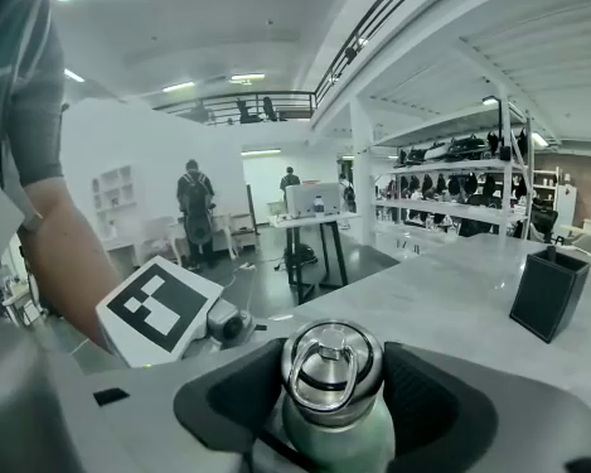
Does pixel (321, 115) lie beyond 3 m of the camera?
yes
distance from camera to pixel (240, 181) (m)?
approx. 3.47 m
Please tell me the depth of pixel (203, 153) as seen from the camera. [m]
approx. 3.21 m
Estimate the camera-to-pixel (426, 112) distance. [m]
approx. 3.07 m
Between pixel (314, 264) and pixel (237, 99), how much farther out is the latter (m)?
approx. 2.12 m
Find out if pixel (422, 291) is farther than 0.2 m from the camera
yes
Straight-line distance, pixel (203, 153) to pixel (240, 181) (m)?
approx. 0.82 m
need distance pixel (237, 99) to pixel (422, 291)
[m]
approx. 6.08 m
